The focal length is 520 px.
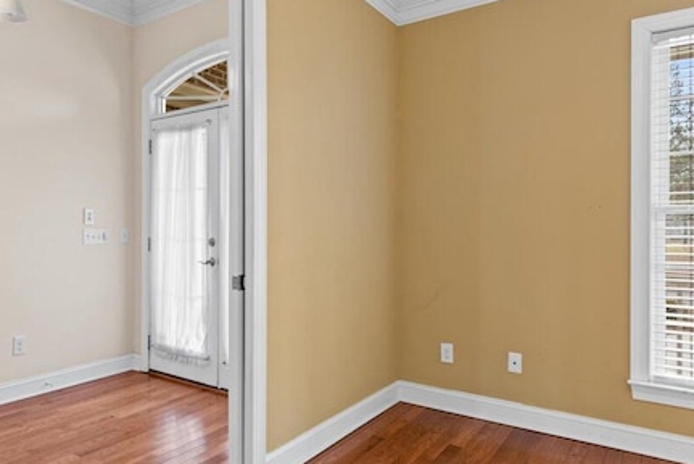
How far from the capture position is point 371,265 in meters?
3.48

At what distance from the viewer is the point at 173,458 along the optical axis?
274cm

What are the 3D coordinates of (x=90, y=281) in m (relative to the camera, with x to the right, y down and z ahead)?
(-2.10, 0.40, 4.06)

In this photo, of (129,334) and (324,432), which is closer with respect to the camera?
(324,432)

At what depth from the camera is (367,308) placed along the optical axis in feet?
11.3

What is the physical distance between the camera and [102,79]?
414 cm

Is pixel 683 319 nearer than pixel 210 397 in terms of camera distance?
Yes

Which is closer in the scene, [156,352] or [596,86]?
[596,86]

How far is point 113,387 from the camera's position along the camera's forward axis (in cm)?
390

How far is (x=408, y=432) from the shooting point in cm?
322

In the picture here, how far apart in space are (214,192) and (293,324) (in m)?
1.63

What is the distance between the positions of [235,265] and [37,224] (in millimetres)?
2153

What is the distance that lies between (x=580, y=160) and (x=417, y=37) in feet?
4.54

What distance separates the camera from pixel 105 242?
4179 mm

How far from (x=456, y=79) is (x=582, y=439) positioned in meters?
2.33

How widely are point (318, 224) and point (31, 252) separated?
89.8 inches

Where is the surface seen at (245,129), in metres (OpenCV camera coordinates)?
(-0.49, -0.49, 2.45)

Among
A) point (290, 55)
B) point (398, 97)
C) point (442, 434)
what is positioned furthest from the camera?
point (398, 97)

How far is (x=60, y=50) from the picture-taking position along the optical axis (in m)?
3.81

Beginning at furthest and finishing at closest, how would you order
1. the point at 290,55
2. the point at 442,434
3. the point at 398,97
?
the point at 398,97 > the point at 442,434 > the point at 290,55

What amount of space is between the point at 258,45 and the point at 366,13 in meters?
1.22

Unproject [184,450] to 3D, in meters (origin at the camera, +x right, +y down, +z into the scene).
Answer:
(-0.92, 1.22, 2.84)

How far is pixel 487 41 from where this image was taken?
3462 mm
